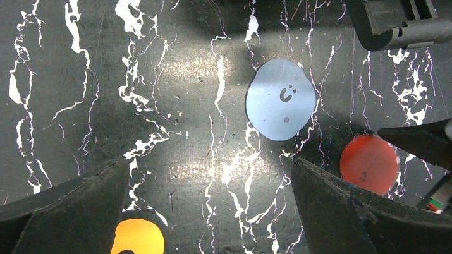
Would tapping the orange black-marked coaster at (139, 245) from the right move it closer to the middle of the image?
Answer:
no
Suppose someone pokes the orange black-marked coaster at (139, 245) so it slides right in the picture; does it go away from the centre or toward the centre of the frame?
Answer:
toward the centre
